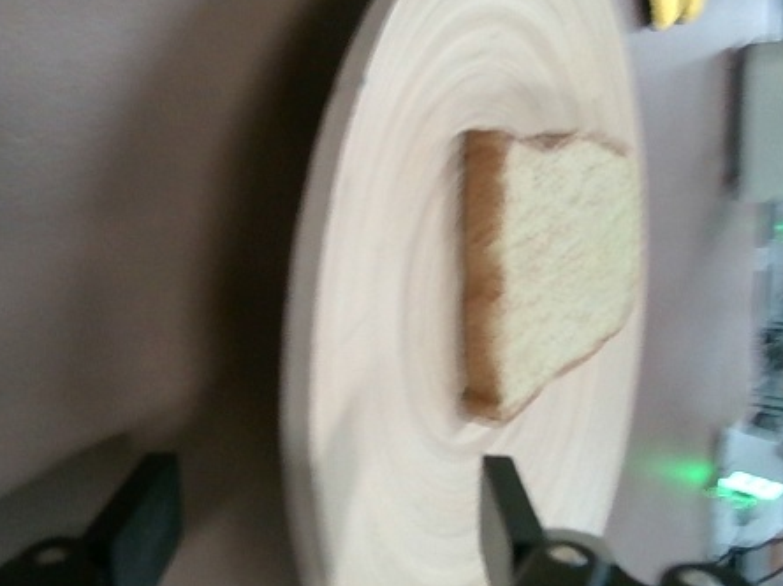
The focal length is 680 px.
(1) Going by the picture from the wrist, should the gripper shift up or shift down to point at the round pale wooden plate located at [490, 32]? Use a full sentence.
Solution: To point straight at the round pale wooden plate located at [490, 32], the robot's hand shifts in its camera picture up.
(2) Tell me which way, left or right, the TCP should go for the round pale wooden plate located at [490, 32]. Use a full sentence.
Solution: Relative to the gripper, the round pale wooden plate located at [490, 32] is on the right.
(3) gripper pushed 8 cm where it points... still short of the round pale wooden plate located at [490, 32]? (yes/no)
Solution: Yes.
